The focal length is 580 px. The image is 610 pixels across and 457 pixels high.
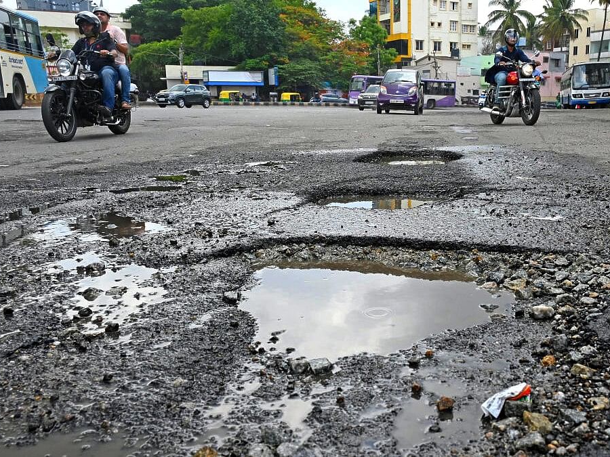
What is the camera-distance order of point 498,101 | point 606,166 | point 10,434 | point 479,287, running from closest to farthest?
point 10,434, point 479,287, point 606,166, point 498,101

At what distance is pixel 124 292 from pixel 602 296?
5.42ft

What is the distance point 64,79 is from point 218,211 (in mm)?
5212

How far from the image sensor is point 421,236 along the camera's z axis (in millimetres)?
2735

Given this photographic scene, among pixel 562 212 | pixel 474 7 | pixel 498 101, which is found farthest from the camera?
pixel 474 7

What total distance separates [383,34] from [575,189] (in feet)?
206

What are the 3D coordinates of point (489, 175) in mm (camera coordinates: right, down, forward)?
(1478, -428, 4554)

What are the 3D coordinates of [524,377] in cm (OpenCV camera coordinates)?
(54, 36, 139)

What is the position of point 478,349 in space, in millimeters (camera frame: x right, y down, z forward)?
(479, 334, 1567)

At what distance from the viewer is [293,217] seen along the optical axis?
3233 mm

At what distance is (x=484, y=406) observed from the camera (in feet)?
4.18

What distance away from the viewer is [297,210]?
3.42m

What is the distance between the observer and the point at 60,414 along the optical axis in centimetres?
131

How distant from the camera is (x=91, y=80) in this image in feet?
26.3

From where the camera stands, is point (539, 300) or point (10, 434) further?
point (539, 300)

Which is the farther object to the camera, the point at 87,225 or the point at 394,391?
the point at 87,225

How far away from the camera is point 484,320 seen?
5.87 ft

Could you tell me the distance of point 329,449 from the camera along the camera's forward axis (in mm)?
1154

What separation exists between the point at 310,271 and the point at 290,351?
781 mm

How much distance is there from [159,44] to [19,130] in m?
56.6

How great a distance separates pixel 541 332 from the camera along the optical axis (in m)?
1.64

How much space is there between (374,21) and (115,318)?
66377 mm
